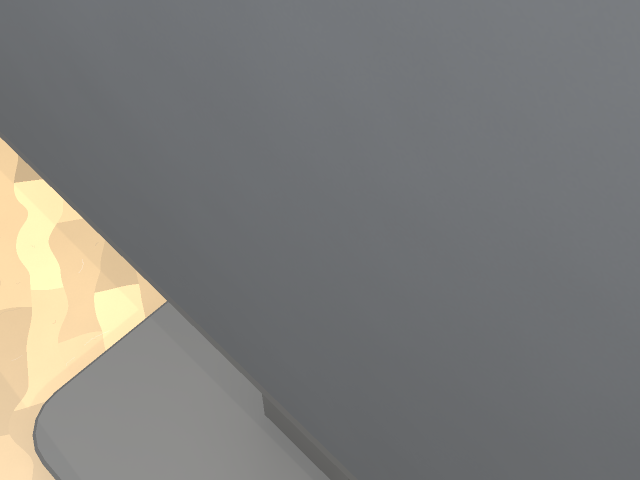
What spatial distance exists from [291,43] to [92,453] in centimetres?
30.2

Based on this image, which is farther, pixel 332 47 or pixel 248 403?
pixel 248 403

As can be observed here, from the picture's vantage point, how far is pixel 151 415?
0.412 meters

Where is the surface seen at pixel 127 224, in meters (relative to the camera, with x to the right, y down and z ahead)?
(-0.075, -0.006, 0.331)

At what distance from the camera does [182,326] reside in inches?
17.21

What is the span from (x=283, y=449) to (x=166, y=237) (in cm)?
14.9

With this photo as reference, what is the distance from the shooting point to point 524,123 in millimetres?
120

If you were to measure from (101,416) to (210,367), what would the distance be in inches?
2.25

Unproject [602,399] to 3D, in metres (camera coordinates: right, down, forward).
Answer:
(0.050, 0.028, 0.151)

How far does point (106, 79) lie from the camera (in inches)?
9.48

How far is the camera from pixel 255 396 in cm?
41.7

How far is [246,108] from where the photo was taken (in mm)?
184

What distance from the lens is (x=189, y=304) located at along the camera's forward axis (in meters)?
0.339

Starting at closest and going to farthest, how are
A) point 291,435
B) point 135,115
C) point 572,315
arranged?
point 572,315 → point 135,115 → point 291,435

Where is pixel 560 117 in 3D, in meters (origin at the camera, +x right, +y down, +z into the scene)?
(0.032, -0.016, 0.114)

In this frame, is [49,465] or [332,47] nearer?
[332,47]

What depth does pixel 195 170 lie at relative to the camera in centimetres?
23.4

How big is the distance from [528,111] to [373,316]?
9.6 centimetres

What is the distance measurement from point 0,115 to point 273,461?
20.2 cm

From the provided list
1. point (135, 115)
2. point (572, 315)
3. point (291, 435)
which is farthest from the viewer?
point (291, 435)

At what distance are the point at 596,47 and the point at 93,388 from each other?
1.188 ft

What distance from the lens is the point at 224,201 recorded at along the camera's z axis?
0.232 meters

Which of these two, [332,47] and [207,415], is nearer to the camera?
[332,47]
